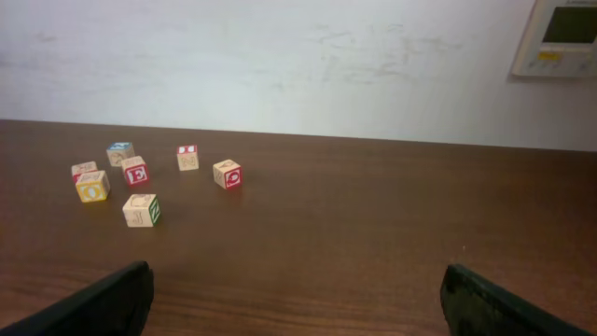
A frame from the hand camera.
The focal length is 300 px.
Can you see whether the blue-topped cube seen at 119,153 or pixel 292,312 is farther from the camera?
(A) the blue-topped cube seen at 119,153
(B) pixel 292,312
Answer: (A)
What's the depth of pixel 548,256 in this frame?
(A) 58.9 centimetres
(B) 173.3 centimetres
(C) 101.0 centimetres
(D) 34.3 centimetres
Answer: (D)
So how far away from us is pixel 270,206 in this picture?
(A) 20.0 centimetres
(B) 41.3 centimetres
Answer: (B)
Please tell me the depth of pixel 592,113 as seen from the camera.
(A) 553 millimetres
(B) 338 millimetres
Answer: (A)
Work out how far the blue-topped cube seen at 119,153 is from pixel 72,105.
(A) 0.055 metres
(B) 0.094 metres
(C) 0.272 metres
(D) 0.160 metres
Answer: (C)
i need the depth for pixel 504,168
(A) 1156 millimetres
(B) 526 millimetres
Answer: (B)
